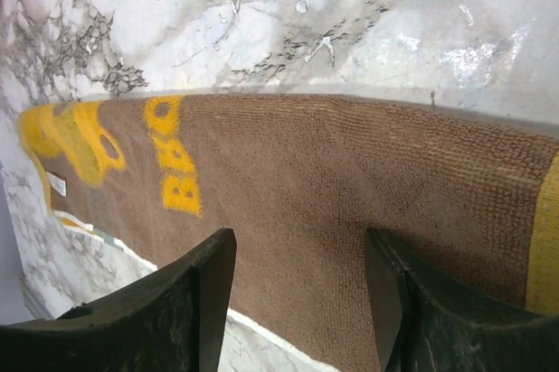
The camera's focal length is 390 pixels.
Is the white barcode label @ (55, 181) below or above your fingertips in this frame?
Above
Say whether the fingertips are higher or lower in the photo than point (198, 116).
Lower
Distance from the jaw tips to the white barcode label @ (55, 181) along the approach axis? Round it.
19 centimeters
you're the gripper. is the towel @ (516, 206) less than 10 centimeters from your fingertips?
Yes
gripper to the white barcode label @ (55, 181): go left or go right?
Left
